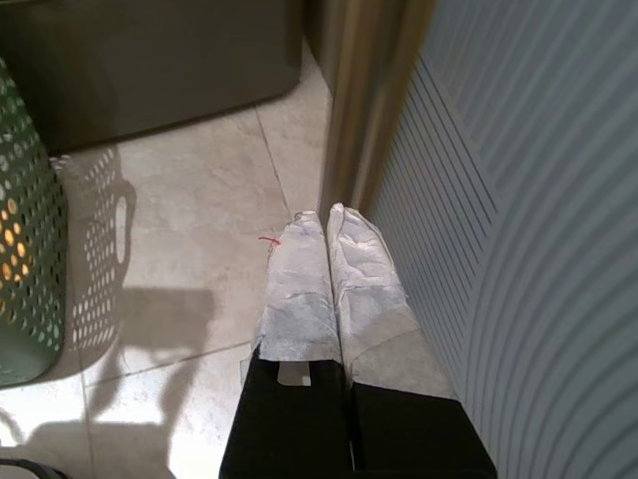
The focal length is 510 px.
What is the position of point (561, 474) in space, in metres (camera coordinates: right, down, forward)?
(0.134, 0.131, 0.291)

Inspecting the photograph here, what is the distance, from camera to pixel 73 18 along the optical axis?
1.941 feet

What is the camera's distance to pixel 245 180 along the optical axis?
79.1cm

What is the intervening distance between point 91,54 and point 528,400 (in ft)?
2.075

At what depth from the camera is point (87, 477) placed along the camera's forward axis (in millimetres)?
594

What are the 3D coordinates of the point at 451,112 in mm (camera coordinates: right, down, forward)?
(80, -78, 319)

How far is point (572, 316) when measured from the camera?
0.253m

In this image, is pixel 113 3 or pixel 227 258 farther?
pixel 227 258

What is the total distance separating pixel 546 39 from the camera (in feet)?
0.742

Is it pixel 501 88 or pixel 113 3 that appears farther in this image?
pixel 113 3

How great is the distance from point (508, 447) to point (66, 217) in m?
0.655

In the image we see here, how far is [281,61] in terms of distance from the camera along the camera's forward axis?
78.1 centimetres

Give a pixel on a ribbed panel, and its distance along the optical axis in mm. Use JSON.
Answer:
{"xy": [603, 235], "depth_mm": 220}

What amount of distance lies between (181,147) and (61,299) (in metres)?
0.302

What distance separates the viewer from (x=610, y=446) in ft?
0.808

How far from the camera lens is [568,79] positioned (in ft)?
0.716

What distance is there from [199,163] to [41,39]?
279mm

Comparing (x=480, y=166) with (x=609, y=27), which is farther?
(x=480, y=166)
